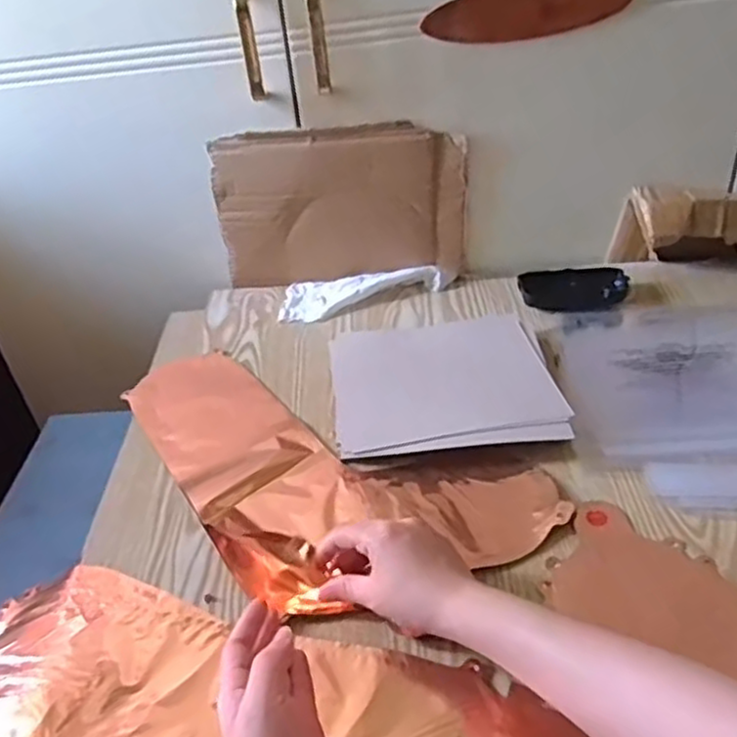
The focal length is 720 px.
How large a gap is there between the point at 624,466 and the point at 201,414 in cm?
39.0

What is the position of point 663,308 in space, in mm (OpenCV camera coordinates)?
(312, -63, 791)

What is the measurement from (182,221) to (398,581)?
58.7 centimetres

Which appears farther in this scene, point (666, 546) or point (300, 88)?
point (300, 88)

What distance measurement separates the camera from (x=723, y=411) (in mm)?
670

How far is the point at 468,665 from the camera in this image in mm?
470

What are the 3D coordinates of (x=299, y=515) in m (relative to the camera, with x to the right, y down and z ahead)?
(-0.057, 0.121, 0.588)

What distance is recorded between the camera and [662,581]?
0.517 m

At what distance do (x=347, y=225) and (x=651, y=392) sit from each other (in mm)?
374

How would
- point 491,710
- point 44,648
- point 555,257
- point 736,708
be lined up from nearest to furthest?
point 736,708 < point 491,710 < point 44,648 < point 555,257

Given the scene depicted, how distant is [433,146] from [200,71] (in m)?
0.254

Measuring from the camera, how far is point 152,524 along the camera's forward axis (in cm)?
59.4

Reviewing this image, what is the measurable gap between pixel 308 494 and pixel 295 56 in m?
0.446

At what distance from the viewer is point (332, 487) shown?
60.8 centimetres

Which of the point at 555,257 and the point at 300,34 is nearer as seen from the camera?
the point at 300,34

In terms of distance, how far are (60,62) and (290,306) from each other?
0.368 meters

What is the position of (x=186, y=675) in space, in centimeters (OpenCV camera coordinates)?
(-12.5, 21.1, 48.1)

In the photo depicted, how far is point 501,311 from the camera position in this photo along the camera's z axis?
0.806 metres

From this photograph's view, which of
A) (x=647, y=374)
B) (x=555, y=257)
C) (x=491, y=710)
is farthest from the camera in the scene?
(x=555, y=257)

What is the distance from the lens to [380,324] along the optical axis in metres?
0.810

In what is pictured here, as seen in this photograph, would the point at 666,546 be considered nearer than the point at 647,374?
Yes

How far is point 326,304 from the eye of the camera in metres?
0.834

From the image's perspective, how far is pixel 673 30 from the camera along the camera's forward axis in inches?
29.32
